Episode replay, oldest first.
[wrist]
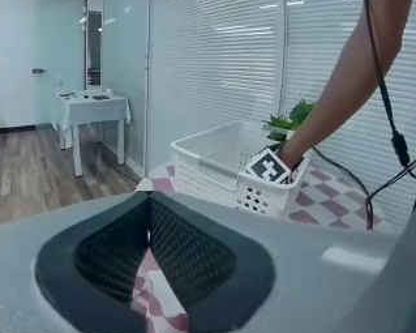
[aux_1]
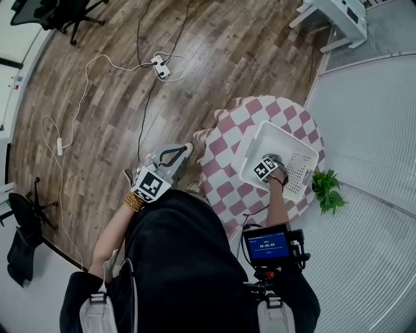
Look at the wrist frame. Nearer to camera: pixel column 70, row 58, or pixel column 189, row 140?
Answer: pixel column 189, row 140
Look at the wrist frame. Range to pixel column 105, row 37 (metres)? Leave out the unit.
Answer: 1.82
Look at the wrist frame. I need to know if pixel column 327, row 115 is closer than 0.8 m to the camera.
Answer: Yes.
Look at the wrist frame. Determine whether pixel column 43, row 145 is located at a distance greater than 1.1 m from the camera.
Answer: Yes.
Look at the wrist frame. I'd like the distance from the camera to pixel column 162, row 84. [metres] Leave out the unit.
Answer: 1.42
